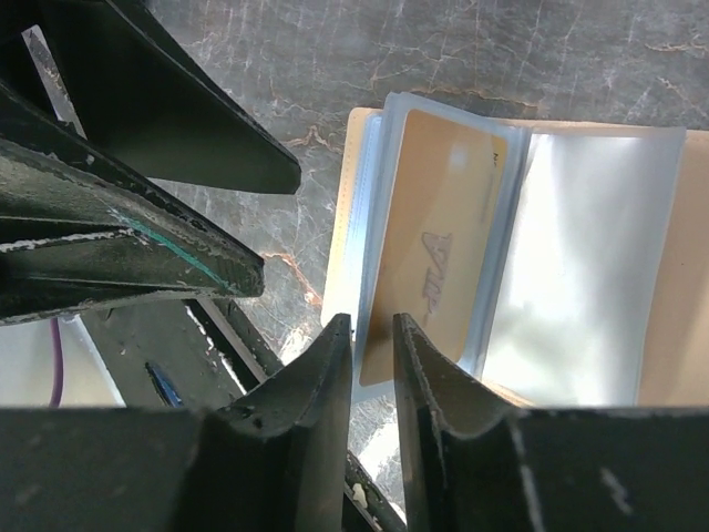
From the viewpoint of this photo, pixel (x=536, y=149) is 6.2 in away.
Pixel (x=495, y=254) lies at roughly 6.6 in from the camera.
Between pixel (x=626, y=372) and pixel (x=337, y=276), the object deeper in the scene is pixel (x=337, y=276).
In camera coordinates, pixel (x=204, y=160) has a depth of 6.7 in.
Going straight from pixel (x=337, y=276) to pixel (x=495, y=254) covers 3.5 in.
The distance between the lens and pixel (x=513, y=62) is 6.8 in.
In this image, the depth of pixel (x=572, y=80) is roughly 6.3 in.
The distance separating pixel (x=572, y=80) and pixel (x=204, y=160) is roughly 5.1 in.
